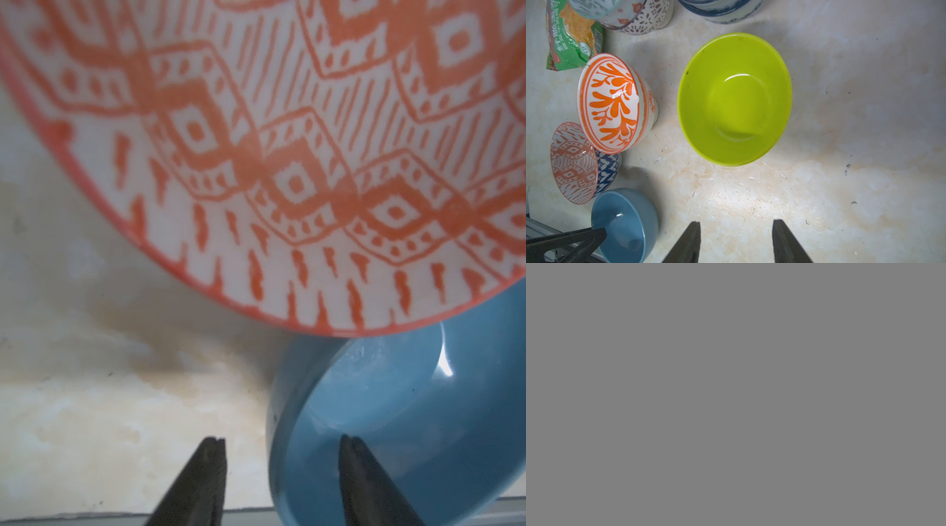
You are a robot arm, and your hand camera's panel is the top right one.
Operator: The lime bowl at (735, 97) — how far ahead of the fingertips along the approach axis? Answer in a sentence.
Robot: Along where the gripper points, the separation between its tips and the lime bowl at (735, 97) is 11.0 cm.
